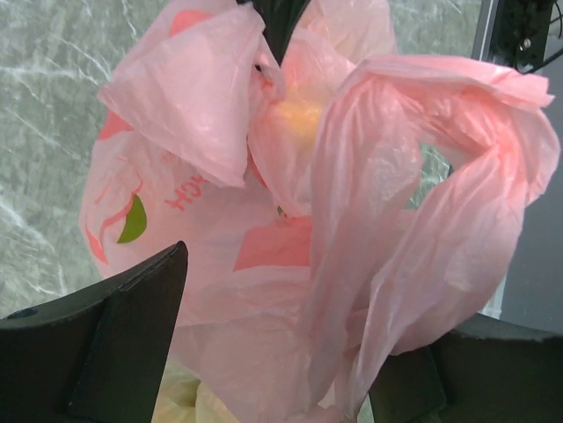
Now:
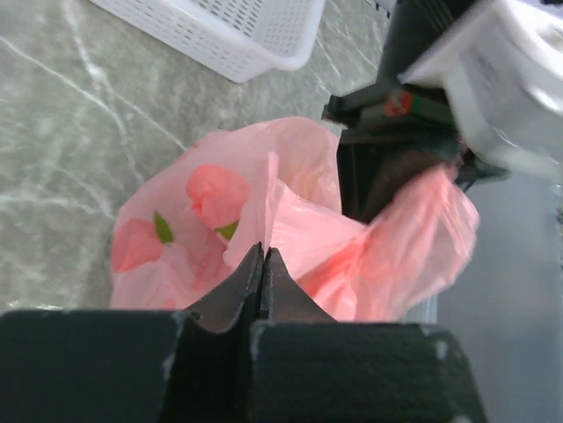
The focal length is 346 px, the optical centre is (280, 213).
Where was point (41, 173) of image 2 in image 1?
[49, 46]
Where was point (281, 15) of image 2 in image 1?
out of view
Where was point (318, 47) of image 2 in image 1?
out of view
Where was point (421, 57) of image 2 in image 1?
out of view
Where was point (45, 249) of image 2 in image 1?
[57, 118]
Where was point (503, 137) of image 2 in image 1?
out of view
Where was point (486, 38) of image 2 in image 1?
out of view
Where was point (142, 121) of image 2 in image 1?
out of view
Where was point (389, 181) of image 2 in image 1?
moved
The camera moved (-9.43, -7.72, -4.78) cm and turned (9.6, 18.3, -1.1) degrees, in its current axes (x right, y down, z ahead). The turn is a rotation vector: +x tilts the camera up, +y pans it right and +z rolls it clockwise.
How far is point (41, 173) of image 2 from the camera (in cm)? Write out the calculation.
In image 1: (49, 46)
Lens distortion: small
Corrected for the turn = (49, 46) rotated by (-9.6, -18.3, 1.1) degrees = (-127, 65)
Parallax in x = -127 - 41 = -168 px
Pixels from centre = -127 - 280 = -407 px
Depth = (focal length * move right - pixels from centre * move ahead) / parallax = (346 * (-9.43) - (-407) * (-4.78)) / (-168) = (-3262.78 - 1945.46) / (-168) = -5208.24 / (-168) = 31.0 cm
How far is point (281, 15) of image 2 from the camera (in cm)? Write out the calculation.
In image 1: out of view, so can't triangulate
Depth by eye ≈ 42.8 cm
